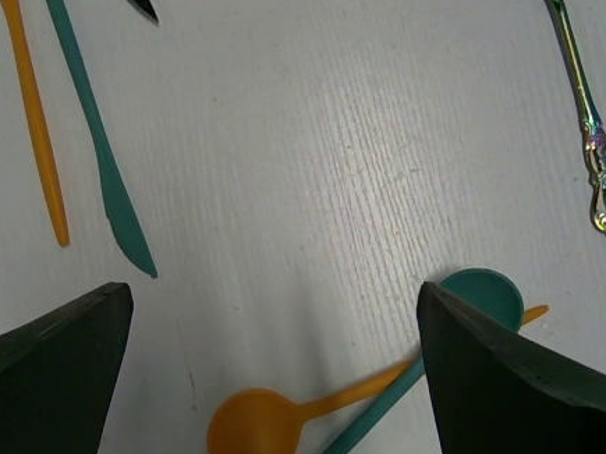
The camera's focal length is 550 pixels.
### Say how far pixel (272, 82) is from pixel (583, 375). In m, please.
0.223 metres

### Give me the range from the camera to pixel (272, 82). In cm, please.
27.8 centimetres

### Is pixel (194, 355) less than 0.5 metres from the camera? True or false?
true

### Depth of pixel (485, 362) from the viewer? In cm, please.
9.8 centimetres

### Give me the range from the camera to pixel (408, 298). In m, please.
0.270 metres

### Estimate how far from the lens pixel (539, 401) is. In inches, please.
3.0 inches

